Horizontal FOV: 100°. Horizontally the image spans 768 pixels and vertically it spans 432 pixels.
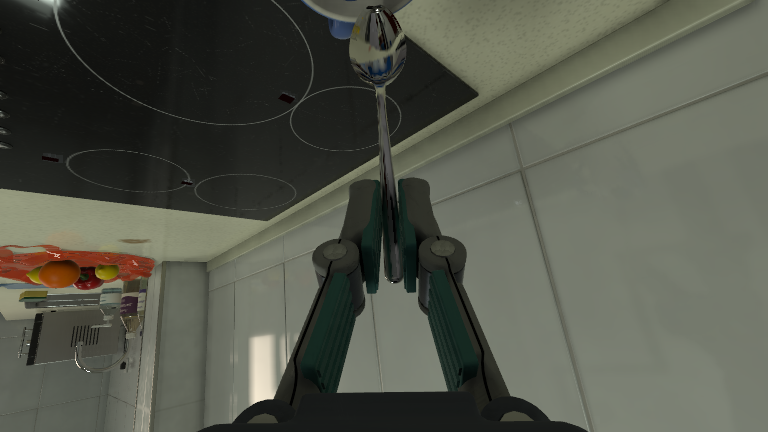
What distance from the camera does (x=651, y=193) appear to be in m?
0.320

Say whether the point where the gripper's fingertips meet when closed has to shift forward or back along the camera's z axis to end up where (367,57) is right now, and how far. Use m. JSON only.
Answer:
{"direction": "forward", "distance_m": 0.032}

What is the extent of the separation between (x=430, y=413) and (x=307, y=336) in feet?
0.119

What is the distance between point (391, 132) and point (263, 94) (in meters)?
0.186

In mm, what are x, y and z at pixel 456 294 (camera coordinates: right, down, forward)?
(20, 21, 88)

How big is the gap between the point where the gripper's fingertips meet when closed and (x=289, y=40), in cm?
25.6

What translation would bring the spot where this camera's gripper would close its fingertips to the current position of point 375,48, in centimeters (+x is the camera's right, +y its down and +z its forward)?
(-0.7, -9.0, 3.4)

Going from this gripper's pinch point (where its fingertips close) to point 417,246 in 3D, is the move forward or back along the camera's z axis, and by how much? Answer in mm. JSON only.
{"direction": "back", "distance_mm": 21}

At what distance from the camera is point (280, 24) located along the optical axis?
28.9cm

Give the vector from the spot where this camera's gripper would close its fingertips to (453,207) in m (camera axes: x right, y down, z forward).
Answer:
(0.100, -0.015, 0.343)

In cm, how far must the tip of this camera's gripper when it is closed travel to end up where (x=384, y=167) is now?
2.9

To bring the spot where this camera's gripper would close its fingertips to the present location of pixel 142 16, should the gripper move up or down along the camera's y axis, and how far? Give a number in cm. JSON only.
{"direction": "up", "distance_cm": 16.6}

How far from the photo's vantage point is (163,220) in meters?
0.730

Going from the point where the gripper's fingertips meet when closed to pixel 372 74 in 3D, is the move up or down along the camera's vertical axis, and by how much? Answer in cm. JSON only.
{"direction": "up", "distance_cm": 7.4}

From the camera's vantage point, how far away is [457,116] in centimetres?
47.3

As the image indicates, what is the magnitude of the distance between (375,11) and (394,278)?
0.136 m

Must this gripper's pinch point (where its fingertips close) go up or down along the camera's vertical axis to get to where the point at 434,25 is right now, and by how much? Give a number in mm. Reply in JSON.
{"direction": "up", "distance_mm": 188}

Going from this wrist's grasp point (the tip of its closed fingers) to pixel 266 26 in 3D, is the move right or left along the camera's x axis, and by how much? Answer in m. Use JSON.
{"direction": "left", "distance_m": 0.107}

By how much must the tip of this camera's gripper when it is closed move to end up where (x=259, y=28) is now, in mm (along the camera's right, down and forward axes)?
(-114, -170, 154)

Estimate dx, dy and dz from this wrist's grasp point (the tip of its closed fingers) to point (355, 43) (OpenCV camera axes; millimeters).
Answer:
(-17, -90, 30)
